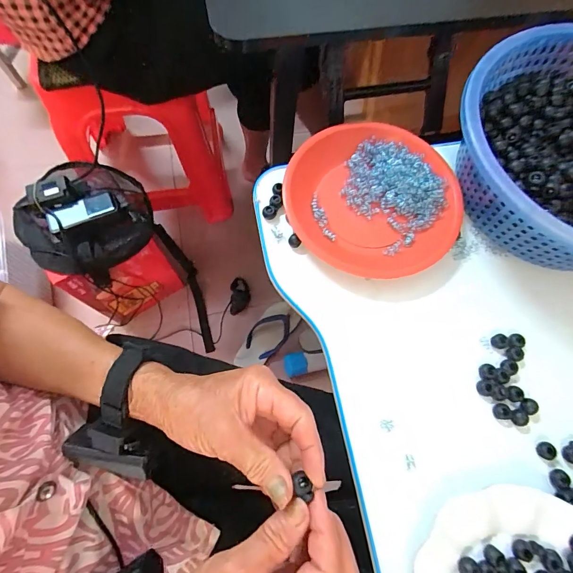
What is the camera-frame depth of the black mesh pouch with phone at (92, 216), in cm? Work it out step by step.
Edge pixels: (13, 223), (154, 223)
Physical size parallel to the image plane ≈ 28.1 cm
Apparent size = 154 − 13 = 141 px
Focal length ≈ 360 px
Depth = focal length × physical size / apparent size = 360 × 28.1 / 141 = 71.7 cm
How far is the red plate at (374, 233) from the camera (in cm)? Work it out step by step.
Edge pixels: (283, 200), (463, 200)
Physical size parallel to the image plane ≈ 20.5 cm
Apparent size = 463 − 283 = 180 px
Depth = focal length × physical size / apparent size = 360 × 20.5 / 180 = 41.0 cm
